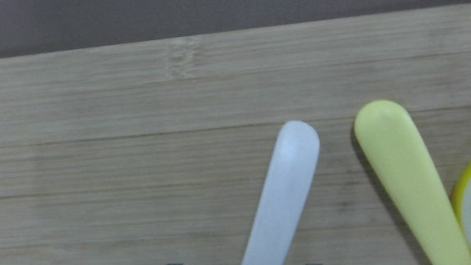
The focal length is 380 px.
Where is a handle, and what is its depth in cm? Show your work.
Location: (390, 139)
Endpoints: (394, 201), (438, 178)
Apparent span = √((438 − 394)² + (201 − 178)²) = 50 px
Real span ≈ 1.9 cm
Depth = focal length × real span / apparent span = 380 × 1.9 / 50 = 14.4 cm
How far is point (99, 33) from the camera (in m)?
0.187
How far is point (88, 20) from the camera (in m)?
0.188
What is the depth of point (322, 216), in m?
0.157
